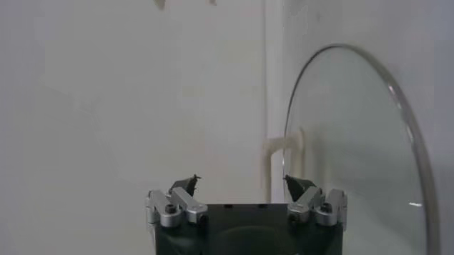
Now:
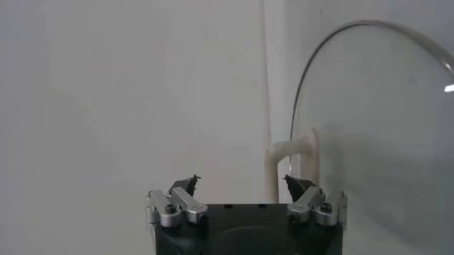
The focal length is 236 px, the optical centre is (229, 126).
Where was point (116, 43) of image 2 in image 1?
[126, 44]
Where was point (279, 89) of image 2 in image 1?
[275, 93]
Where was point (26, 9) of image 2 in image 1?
[45, 11]
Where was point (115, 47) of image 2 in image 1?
[125, 48]
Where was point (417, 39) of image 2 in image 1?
[375, 65]
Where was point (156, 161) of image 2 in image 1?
[160, 155]
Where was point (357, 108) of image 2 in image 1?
[336, 113]
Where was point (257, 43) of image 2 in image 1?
[257, 49]
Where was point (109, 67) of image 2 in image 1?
[119, 67]
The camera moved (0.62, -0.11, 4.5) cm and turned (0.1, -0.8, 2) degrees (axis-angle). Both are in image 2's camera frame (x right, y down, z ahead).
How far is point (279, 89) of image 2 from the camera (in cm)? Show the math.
Same point in image 1: (275, 93)
Lens distortion: small
With the camera's turn undone = (275, 93) rotated by (-0.1, 0.8, -2) degrees = (277, 92)
Disparity in y = 92 - 89 = 3 px, too small to triangulate
Estimated depth: about 42.4 cm
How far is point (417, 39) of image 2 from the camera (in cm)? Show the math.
Same point in image 1: (375, 65)
Lens distortion: small
With the camera's turn undone = (375, 65) rotated by (-0.1, 0.8, -2) degrees = (377, 60)
Disparity in x = 377 - 417 = -40 px
Pixels from centre = 377 - 229 = 148 px
Depth = (focal length * move right - pixels from centre * move ahead) / disparity = (236 * 0.62 - 148 * 4.5) / (-40) = (146.32 - 666) / (-40) = -519.68 / (-40) = 13.0 cm
